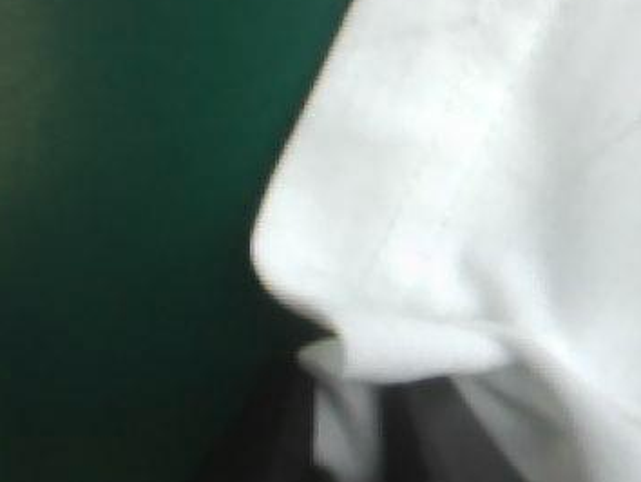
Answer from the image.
Question: How far back from the lens is the spot at (x=227, y=448) in m? Round it. Just the number.
Answer: 0.09

Question: Range to the spot at (x=612, y=44) in m? Round it. Just the number.
Answer: 0.11

Question: Estimate how far from the lens the spot at (x=276, y=44) is. In m, please. Round it. Just the number.
Answer: 0.11

Question: Distance of the spot at (x=8, y=314) from the lens in m? Round it. Just the number.
Answer: 0.12

Question: Give me the range from the camera to the spot at (x=614, y=258). In m, please. Round it. Just the number.
Answer: 0.12

Question: How far is the spot at (x=38, y=279) from me, looking through this camera in m? Round it. Just the number.
Answer: 0.12

Question: Taking depth into account, what's the distance between the spot at (x=640, y=466) and the spot at (x=38, y=279) in m? Round it. Just the number.
Answer: 0.08

